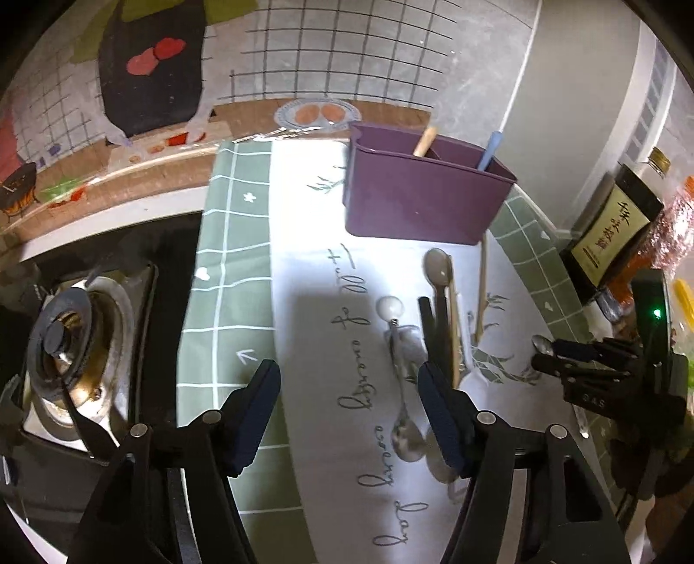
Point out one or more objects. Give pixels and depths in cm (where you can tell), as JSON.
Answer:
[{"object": "blue handle", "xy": [489, 151], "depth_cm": 27.0}, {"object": "white-knobbed utensil", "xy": [391, 309], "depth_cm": 24.0}, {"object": "gas burner", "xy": [65, 343]}, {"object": "yellow label", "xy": [614, 230]}, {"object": "wooden handle", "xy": [424, 142], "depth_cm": 26.0}, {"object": "purple utensil holder", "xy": [423, 195], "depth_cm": 24.9}]

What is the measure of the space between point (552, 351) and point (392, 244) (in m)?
0.23

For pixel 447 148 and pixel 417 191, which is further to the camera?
pixel 447 148

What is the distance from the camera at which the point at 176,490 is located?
0.383 ft

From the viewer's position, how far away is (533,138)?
288 mm

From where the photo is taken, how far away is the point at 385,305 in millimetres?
242

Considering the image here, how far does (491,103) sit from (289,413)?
49.9 cm

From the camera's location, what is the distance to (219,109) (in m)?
0.25

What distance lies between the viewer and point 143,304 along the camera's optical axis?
191mm

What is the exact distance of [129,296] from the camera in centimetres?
19.2

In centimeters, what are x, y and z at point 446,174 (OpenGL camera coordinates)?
(9.5, 11.5, -22.7)

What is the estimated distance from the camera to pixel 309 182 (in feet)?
1.04

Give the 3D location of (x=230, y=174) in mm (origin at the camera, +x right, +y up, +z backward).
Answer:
(-142, 143, -275)

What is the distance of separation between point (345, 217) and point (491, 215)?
17.4 cm

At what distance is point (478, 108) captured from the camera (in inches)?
12.39

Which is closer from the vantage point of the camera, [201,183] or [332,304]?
[332,304]

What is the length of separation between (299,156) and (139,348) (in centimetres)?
28.9

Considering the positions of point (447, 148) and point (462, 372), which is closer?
point (462, 372)
